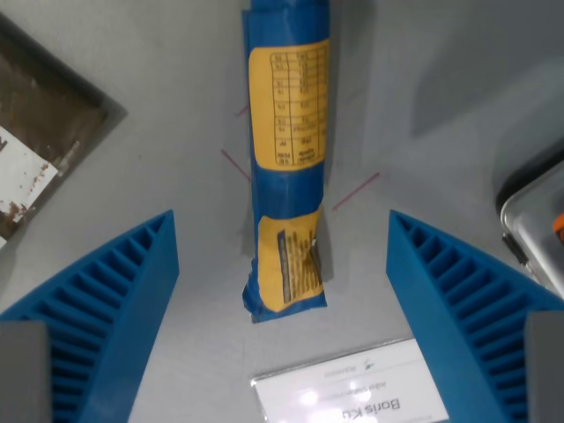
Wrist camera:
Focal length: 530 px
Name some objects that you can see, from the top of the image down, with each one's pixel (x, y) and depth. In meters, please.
blue and yellow wrapper: [286, 41], 0.201 m
silver metal case: [528, 217], 0.246 m
white name badge: [393, 382], 0.303 m

